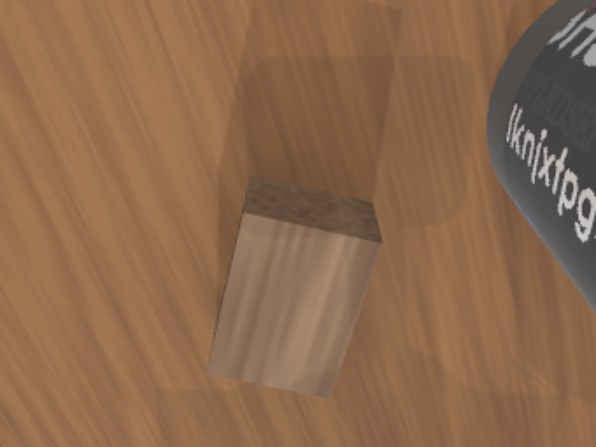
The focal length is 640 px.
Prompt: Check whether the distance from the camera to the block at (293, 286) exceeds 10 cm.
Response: yes

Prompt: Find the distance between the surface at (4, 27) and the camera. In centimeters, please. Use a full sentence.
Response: The surface at (4, 27) has a depth from the camera of 14.7 cm.

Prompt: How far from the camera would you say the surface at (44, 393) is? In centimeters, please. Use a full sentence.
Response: The camera sees the surface at (44, 393) at a depth of 19.6 cm.

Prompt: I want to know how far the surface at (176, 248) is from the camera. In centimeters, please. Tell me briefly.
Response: The scene depth at the surface at (176, 248) is 17.3 cm.

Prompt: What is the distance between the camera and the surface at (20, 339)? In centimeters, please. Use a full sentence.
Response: The z-distance from the camera to the surface at (20, 339) is 18.7 cm.

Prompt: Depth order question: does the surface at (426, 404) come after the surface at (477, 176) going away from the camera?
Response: yes

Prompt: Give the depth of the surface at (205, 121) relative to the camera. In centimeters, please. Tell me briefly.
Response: The surface at (205, 121) sits 15.7 cm from the camera.

